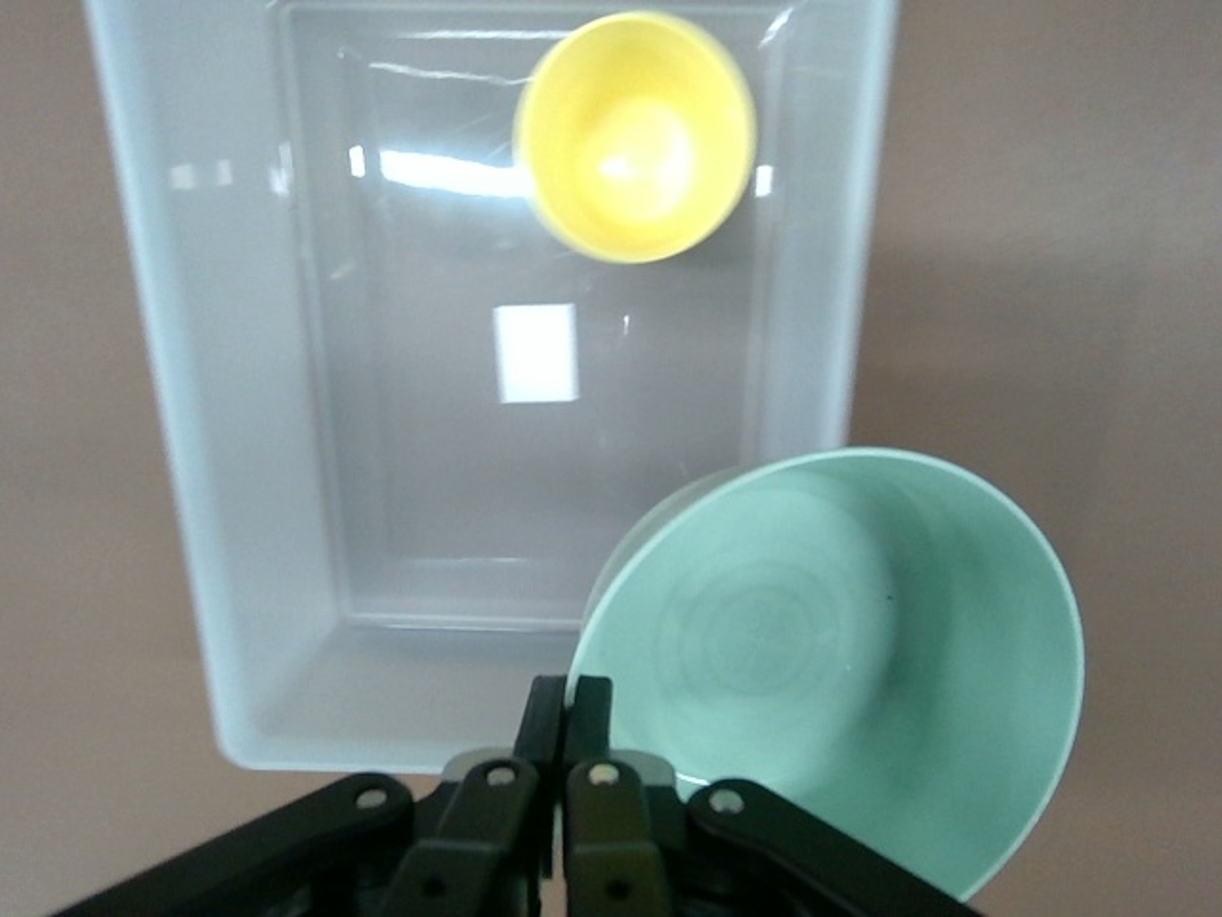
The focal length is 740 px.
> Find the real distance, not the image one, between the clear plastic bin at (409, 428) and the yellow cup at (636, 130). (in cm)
17.4 centimetres
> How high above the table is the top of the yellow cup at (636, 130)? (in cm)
8.5 centimetres
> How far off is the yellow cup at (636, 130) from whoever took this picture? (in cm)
31.9 centimetres
